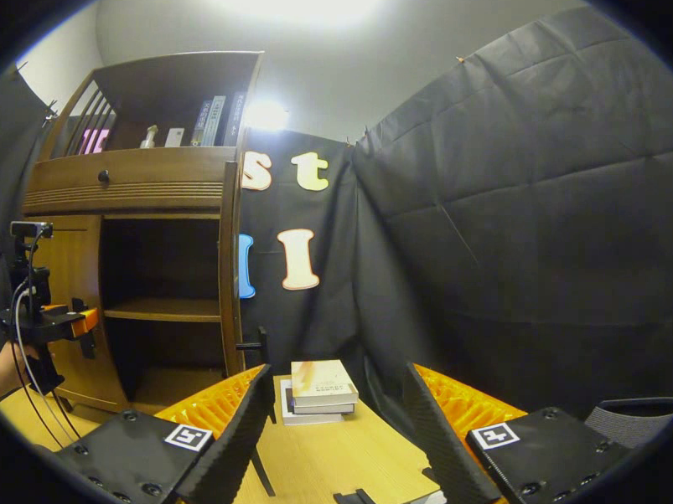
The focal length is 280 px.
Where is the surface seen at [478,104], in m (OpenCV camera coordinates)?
(0.452, -0.537, 0.651)

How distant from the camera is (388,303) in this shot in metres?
1.078

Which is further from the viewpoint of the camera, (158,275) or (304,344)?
(304,344)

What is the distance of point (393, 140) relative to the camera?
1150 millimetres

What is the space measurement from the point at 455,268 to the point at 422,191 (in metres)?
0.356

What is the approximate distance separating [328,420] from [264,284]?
0.754 meters

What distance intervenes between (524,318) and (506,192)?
369mm

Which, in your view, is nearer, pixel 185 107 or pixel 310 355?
pixel 185 107

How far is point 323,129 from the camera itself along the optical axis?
159.6cm

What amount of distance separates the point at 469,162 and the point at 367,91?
4.723 feet

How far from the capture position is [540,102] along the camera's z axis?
0.436 meters

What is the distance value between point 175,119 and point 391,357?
54.74 inches

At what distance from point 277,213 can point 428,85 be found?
98.0 cm

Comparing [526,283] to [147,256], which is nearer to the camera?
[526,283]

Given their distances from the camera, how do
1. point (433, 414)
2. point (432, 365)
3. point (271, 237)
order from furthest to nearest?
point (271, 237), point (432, 365), point (433, 414)

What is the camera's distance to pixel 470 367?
2.205 ft

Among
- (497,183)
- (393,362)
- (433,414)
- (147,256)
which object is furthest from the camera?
(393,362)

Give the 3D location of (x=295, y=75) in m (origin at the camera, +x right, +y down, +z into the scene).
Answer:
(-0.296, -1.429, 1.525)

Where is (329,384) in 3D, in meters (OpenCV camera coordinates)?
(-0.020, 0.434, 0.690)

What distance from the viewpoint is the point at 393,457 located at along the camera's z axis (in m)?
0.436

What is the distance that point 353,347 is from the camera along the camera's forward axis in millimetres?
1266

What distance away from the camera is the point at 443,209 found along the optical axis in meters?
0.820

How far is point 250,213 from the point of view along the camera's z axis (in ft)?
3.958
